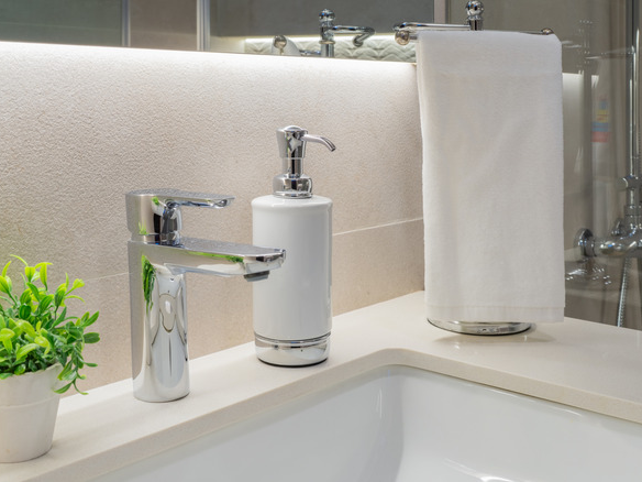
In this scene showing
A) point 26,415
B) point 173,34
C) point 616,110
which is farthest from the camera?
point 616,110

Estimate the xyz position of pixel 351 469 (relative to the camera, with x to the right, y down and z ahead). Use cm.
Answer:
(3, 25, 84)

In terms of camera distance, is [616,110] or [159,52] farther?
[616,110]

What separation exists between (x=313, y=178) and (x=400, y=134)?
0.21 metres

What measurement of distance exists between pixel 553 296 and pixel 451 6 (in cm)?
51

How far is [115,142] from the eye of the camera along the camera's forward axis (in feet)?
2.56

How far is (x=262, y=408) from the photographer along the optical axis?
0.77 meters

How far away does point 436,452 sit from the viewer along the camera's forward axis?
2.88 ft

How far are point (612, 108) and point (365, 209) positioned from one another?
40cm

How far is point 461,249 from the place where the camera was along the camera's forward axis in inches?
38.0

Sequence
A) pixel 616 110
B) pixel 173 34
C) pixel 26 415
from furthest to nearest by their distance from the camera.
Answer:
pixel 616 110, pixel 173 34, pixel 26 415

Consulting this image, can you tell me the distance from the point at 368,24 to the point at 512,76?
226mm

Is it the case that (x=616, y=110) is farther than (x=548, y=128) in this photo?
Yes

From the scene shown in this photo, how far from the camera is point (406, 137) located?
1146 millimetres

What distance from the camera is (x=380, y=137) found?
1.10 m

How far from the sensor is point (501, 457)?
0.84 meters

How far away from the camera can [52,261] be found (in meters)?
0.74

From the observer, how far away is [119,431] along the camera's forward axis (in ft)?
2.23

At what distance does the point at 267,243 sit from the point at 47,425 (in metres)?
0.30

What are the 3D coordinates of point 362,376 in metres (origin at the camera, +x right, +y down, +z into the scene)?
(0.05, 0.16, 0.89)

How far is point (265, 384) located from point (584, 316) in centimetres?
55

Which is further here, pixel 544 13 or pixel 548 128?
pixel 544 13

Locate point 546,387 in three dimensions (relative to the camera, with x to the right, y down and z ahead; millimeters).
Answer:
(247, 160, 817)
